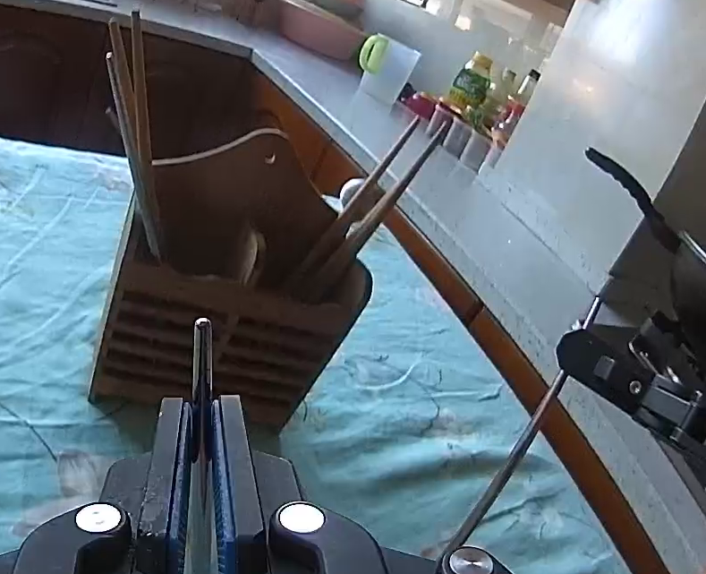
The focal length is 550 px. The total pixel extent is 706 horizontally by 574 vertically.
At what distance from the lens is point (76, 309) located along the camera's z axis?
14.90 inches

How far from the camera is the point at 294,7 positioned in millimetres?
1592

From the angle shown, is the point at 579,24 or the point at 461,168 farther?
the point at 461,168

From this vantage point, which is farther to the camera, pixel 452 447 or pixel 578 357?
pixel 452 447

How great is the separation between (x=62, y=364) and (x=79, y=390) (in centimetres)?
2.6

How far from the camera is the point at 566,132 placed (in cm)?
96.1

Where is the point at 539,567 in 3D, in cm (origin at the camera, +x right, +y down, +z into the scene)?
(17.0, 22.6, 40.2)

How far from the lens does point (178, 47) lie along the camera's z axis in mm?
1175

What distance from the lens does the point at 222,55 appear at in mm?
1238

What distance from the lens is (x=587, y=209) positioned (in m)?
0.93

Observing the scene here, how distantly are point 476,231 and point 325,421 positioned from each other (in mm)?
490

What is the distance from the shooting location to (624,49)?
0.85 meters

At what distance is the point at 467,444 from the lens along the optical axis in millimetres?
483

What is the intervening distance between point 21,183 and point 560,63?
956 mm

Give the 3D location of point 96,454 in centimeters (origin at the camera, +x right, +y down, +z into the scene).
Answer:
(-14.9, 10.3, 29.4)

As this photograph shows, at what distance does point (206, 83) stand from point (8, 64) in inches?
19.14

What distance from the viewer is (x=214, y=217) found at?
329 mm

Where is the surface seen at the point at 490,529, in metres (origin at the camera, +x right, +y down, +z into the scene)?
(0.123, 0.192, 0.413)

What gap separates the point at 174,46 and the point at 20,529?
3.931 feet

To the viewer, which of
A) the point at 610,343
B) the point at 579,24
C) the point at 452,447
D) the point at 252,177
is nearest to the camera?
the point at 610,343

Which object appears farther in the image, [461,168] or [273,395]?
[461,168]

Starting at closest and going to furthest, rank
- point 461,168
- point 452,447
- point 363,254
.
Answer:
point 452,447 → point 363,254 → point 461,168

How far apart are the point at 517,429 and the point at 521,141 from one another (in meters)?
0.67
